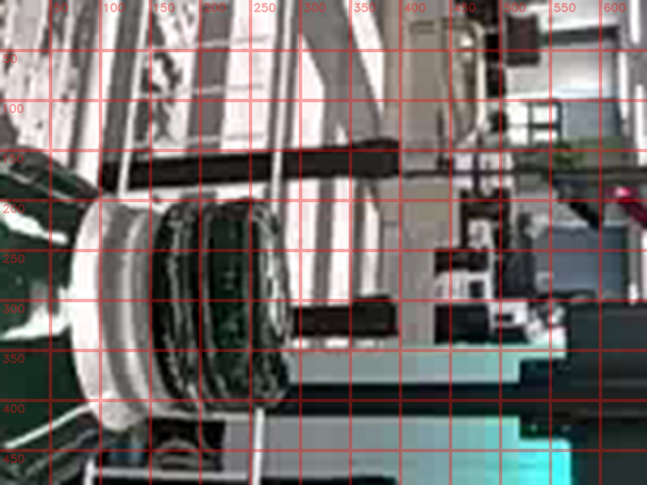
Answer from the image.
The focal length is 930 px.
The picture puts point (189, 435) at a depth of 2.24 m.
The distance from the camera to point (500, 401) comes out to 1.28 m.
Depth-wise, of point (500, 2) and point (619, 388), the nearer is point (619, 388).
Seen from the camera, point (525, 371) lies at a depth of 1.28 m.
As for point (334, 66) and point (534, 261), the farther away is point (534, 261).
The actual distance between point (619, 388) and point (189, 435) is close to 1.26 m.
